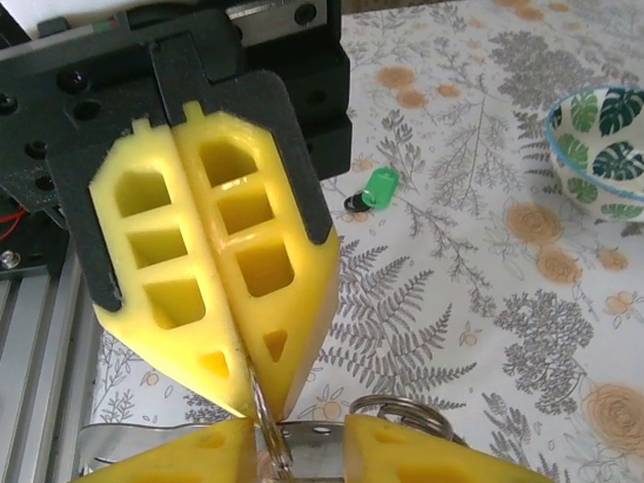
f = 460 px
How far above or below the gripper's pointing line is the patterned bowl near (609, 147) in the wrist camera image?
0.3 cm up relative to the gripper axis.
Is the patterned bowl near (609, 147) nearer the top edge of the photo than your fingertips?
Yes.
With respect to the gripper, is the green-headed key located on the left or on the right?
It's right for the green-headed key.
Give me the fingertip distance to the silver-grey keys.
It's 0.6 cm.
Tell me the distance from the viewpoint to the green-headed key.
It's 36.9 cm away.
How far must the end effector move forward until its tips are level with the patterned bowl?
Approximately 29.7 cm.
